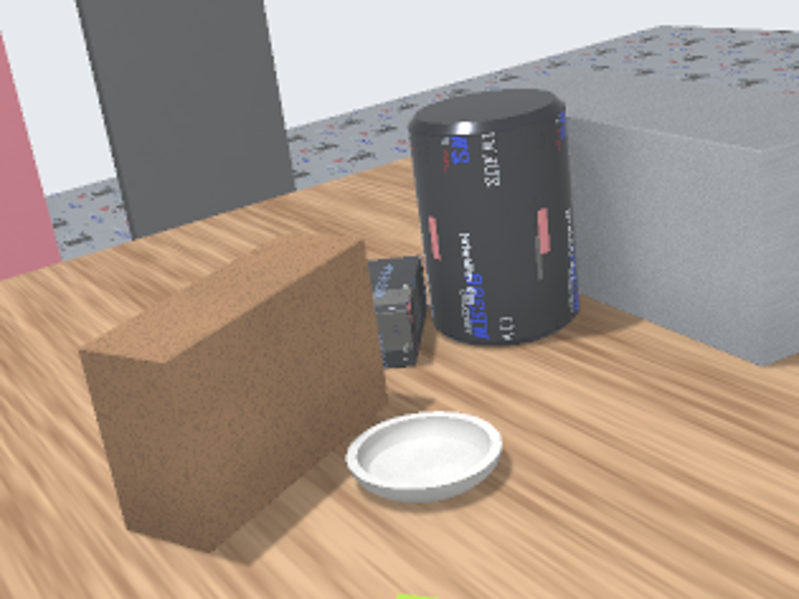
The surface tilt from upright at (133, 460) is 0°.
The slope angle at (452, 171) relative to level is 90°.
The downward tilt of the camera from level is 21°.
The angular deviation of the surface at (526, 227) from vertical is 0°.
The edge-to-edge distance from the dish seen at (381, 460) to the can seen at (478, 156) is 83 mm.
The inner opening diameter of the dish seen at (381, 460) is 53 mm.
